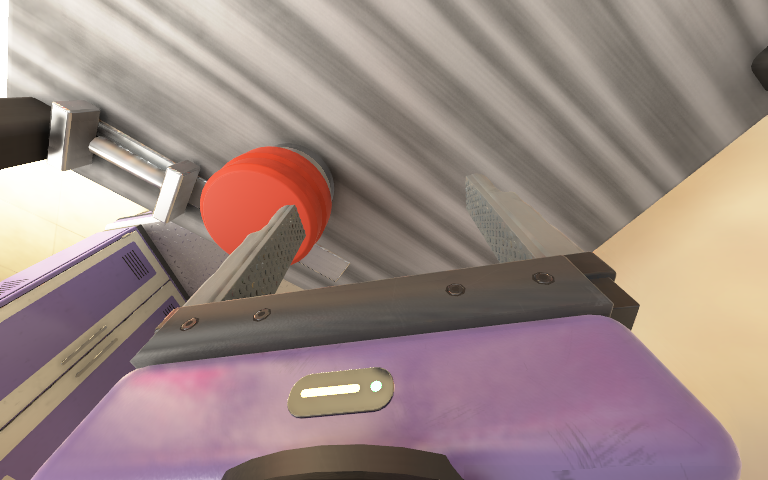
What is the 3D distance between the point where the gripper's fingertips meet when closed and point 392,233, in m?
0.195

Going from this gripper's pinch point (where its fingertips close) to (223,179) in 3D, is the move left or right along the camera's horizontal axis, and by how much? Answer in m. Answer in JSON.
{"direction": "left", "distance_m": 0.132}

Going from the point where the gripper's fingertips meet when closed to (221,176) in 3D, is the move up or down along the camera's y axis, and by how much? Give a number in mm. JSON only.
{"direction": "up", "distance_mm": 31}

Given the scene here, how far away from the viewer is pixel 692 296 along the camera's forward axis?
1.635 feet

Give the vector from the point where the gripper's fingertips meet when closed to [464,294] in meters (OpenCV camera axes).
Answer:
(0.021, 0.035, -0.118)

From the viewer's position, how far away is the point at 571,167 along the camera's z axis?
330mm

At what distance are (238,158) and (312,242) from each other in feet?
0.328

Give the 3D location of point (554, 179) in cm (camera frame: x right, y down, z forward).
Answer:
(20.6, -7.3, 33.8)

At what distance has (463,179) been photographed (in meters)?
0.340

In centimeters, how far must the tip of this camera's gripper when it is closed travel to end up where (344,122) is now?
17.2

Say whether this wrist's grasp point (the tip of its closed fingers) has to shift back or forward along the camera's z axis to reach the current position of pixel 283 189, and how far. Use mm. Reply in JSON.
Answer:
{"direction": "forward", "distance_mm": 51}

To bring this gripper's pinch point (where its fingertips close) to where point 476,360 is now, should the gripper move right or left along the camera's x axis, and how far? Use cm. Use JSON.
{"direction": "right", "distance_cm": 1.9}

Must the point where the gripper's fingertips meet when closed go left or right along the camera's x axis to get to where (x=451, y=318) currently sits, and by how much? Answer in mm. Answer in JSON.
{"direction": "right", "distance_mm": 17}

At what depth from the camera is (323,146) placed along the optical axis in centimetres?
32.4

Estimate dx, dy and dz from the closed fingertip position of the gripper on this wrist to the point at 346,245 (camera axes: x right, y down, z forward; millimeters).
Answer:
(-50, 29, 205)

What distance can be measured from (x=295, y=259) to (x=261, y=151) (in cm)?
10.5

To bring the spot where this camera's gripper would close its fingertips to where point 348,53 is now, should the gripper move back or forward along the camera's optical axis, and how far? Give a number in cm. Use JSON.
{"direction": "forward", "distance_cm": 9.5}

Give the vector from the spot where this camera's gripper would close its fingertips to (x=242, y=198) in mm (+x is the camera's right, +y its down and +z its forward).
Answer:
(-120, -14, 56)

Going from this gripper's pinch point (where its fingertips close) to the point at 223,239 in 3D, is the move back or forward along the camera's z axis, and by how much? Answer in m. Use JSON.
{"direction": "forward", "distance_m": 0.076}

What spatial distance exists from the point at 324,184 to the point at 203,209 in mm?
110
